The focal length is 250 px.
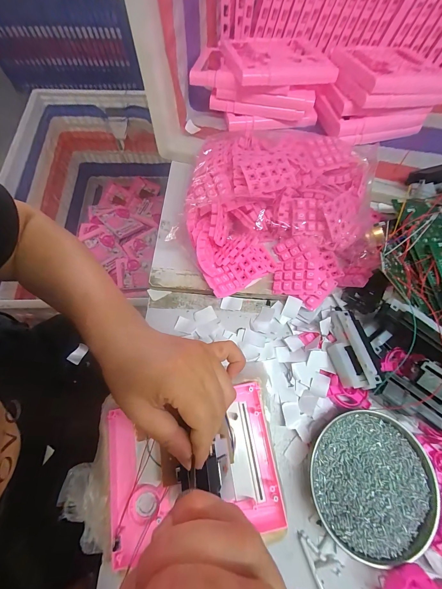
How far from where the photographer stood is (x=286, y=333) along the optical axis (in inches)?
13.58

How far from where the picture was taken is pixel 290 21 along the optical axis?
465mm

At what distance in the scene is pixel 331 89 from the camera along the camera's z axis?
41.2cm

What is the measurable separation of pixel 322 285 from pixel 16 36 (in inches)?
82.48

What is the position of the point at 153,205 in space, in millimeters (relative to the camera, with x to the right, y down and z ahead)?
(-307, -406, 1126)

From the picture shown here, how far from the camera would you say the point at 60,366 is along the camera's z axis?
390mm

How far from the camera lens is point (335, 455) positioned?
287mm

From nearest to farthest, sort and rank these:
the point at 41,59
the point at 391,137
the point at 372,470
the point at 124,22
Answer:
the point at 372,470
the point at 391,137
the point at 124,22
the point at 41,59

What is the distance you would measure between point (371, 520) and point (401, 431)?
0.098 m

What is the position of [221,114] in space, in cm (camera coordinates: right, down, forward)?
(0.1, -32.1, 44.3)

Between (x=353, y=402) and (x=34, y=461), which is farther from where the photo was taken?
(x=34, y=461)

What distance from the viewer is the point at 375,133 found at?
42.9cm

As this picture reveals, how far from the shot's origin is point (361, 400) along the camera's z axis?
11.93 inches

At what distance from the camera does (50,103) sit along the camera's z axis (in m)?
0.922

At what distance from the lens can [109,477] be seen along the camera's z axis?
0.245 metres

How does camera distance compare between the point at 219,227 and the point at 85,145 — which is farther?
the point at 85,145

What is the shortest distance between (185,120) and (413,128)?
1.339ft

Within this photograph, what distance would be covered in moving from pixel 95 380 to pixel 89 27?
69.88 inches

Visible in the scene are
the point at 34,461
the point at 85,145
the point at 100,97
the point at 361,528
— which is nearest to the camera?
the point at 361,528

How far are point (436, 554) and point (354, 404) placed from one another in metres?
0.162

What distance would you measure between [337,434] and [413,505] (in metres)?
0.096

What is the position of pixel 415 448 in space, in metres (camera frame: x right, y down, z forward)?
(0.223, 0.176, 0.283)

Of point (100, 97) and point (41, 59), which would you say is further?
point (41, 59)
